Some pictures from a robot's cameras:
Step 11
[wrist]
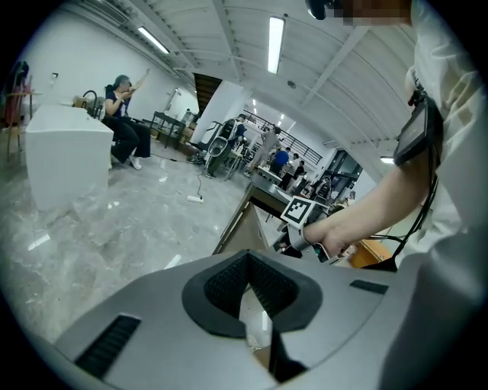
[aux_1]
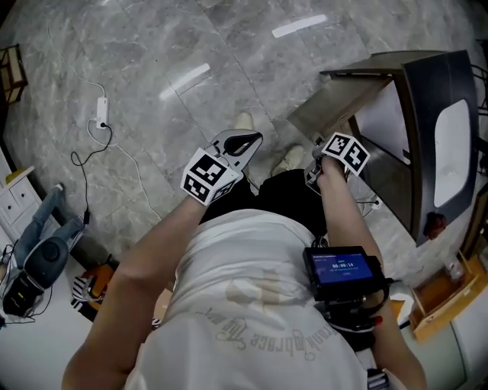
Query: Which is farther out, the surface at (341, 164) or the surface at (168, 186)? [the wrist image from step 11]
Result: The surface at (341, 164).
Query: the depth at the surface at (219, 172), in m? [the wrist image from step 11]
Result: 3.4 m.
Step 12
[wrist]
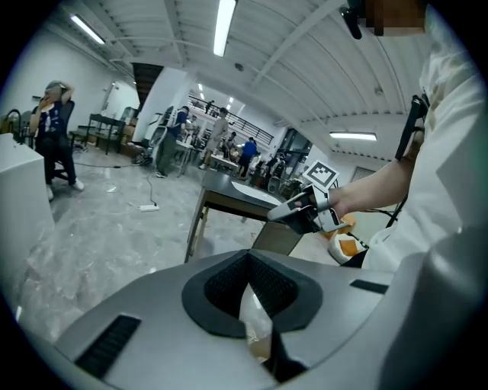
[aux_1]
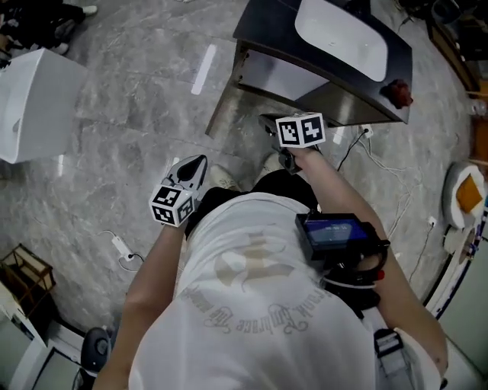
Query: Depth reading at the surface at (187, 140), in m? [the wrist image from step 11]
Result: 3.3 m.
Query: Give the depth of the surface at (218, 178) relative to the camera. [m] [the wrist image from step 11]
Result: 2.9 m.
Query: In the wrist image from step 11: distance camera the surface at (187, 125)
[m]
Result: 3.6 m.
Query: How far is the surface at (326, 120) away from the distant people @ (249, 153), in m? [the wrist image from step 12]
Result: 2.7 m.
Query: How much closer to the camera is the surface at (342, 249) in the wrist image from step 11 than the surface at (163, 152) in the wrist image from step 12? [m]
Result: 1.7 m.
